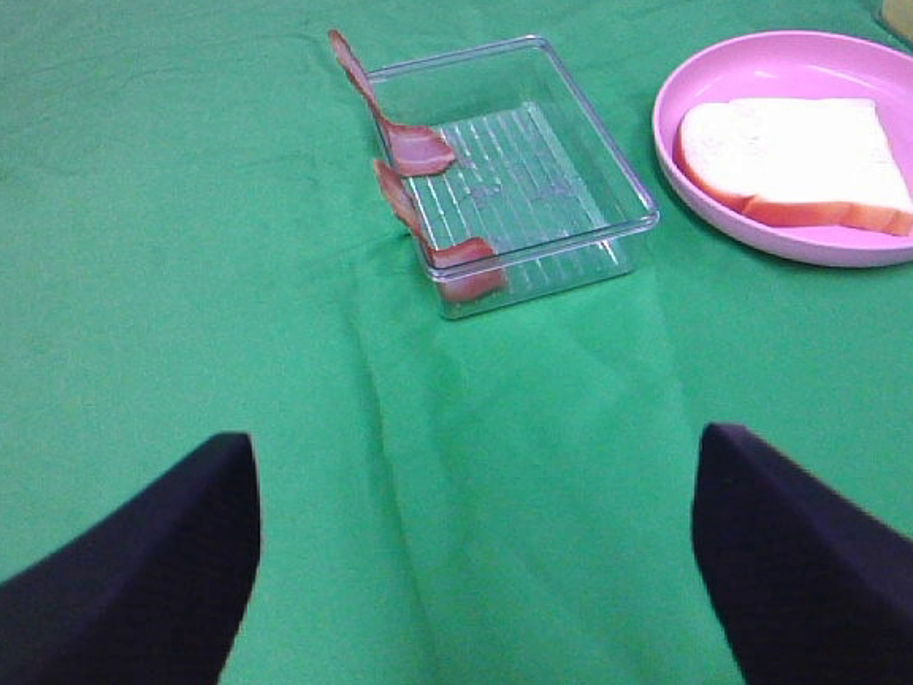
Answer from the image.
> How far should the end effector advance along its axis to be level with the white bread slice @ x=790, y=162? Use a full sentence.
For the fingertips to be even with the white bread slice @ x=790, y=162, the arm must advance 37.2 cm.
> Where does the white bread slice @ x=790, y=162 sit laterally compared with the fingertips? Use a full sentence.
The left/right displacement of the white bread slice @ x=790, y=162 relative to the tool tip is 20.0 cm right.
